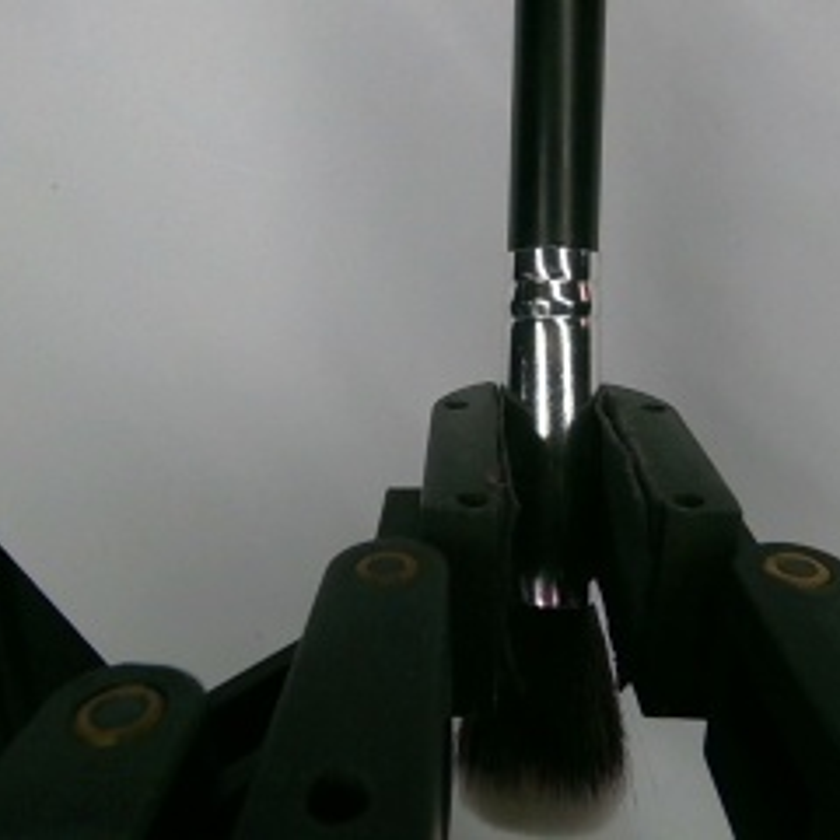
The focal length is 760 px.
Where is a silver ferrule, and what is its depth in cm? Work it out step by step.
Position in the image: (551, 383)
Opposite edges: (551, 250), (551, 607)
Size in the image = 607 − 250 = 357 px
Actual size ≈ 4.1 cm
Depth = focal length × actual size ÷ size in the image = 760 × 4.1 ÷ 357 = 8.7 cm
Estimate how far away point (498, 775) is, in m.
0.084
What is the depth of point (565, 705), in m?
0.084
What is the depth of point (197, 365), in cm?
16.7
